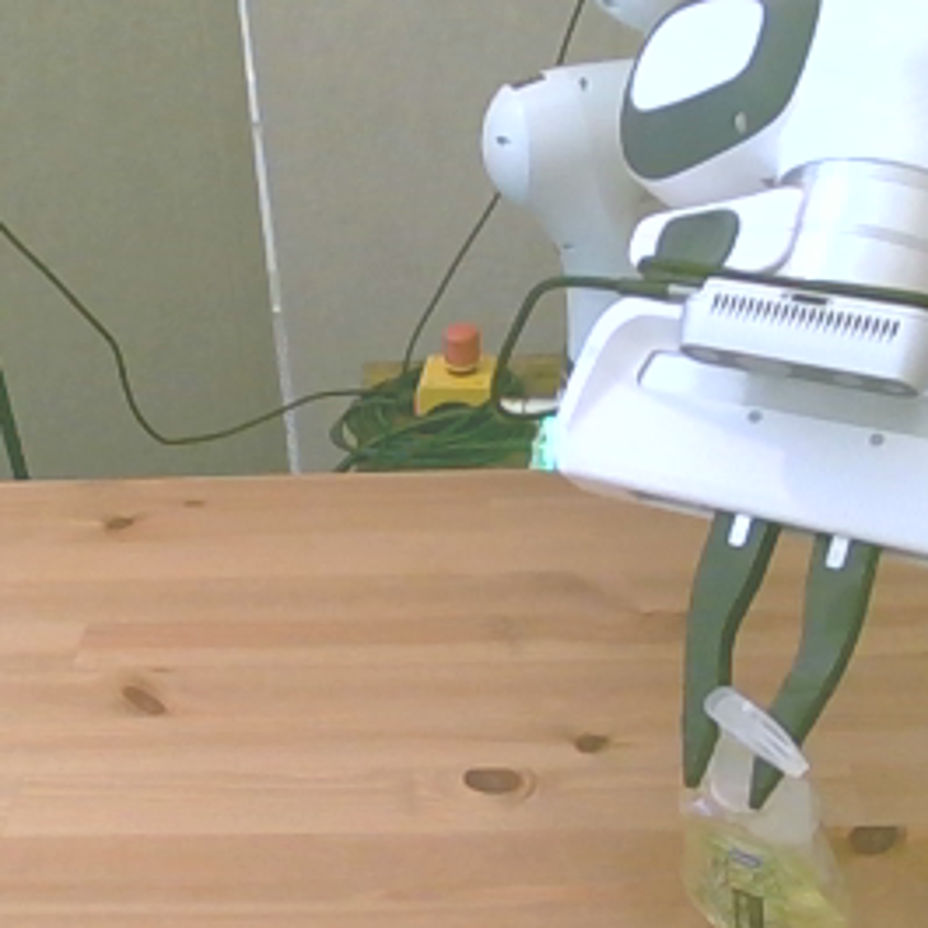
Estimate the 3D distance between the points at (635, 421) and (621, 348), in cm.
3.0
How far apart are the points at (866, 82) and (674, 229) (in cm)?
8.2
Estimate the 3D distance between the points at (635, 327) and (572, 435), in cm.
4.8
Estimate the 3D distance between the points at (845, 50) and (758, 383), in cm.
12.1
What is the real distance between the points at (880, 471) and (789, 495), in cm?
3.2
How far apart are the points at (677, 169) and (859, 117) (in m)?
0.088
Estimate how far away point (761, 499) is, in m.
0.496
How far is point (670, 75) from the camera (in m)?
0.548
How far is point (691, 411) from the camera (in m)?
0.513
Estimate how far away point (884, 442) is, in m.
0.480
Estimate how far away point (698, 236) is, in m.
0.509
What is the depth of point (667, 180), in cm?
56.4
